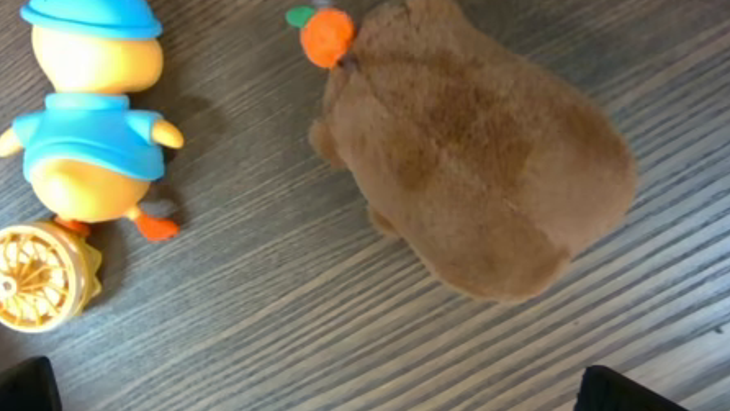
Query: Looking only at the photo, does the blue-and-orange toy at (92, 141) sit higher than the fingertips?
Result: Yes.
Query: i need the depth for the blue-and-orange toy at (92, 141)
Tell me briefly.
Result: Close to 20.9 cm.
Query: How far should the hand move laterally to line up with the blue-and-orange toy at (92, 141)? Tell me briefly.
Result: Looks like 9.3 cm to the left.
